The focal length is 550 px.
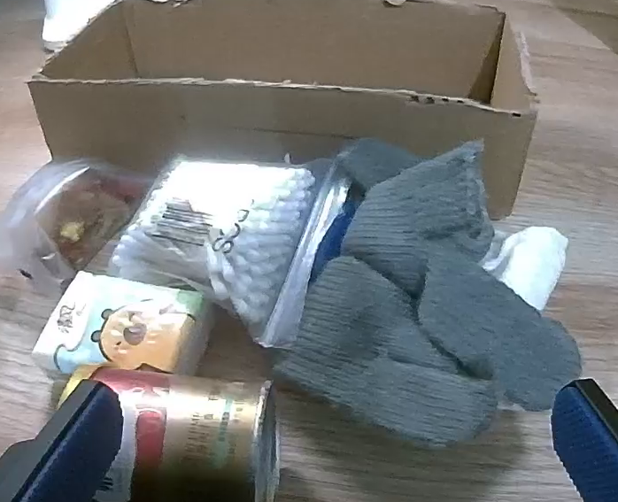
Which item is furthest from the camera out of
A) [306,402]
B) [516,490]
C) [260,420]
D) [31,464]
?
[306,402]

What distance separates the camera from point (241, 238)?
0.213 m

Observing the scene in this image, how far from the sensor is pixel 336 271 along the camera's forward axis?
8.06 inches

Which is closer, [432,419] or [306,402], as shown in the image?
[432,419]

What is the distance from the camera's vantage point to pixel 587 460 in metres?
0.090

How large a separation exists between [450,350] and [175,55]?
281 mm

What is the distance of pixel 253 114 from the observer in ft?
0.768

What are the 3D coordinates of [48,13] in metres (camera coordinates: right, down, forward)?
(-0.251, -0.221, 0.439)

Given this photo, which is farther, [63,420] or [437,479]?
[437,479]

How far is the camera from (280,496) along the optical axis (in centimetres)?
17.9

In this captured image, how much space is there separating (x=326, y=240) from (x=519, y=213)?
0.382 feet

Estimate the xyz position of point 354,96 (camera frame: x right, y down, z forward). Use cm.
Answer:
(1.9, -6.5, 22.0)

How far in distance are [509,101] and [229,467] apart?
0.740 ft

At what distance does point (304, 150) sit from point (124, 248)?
0.299ft

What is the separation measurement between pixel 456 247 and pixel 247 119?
4.35 inches

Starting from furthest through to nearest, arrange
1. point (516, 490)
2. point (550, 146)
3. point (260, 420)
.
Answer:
point (550, 146), point (516, 490), point (260, 420)

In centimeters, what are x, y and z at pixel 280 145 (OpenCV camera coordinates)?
(-1.3, -4.8, 24.4)

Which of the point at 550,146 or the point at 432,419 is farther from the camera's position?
the point at 550,146

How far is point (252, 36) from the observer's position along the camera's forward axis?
33.3cm

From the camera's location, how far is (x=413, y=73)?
0.331 meters

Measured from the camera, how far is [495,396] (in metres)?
0.153

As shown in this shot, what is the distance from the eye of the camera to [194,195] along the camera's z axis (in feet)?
0.752

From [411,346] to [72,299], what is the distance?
5.51 inches
